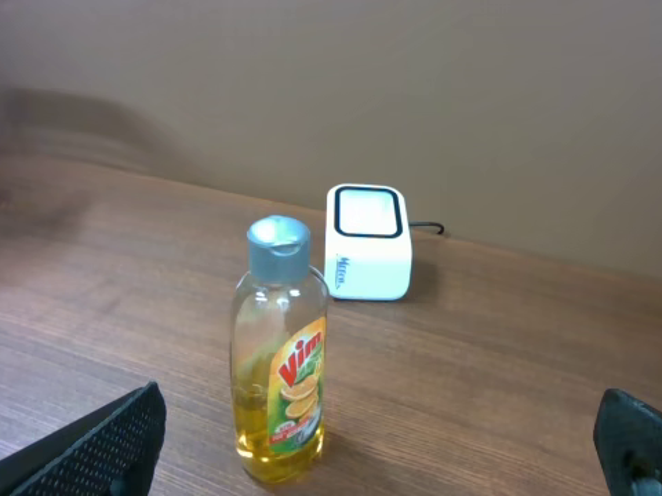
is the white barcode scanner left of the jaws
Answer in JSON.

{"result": true}

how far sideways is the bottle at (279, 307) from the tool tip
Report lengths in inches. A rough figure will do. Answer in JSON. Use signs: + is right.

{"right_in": -2}

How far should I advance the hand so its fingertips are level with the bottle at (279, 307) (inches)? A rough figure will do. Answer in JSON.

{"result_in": 5}

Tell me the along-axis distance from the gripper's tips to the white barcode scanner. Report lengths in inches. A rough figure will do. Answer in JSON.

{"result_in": 13}

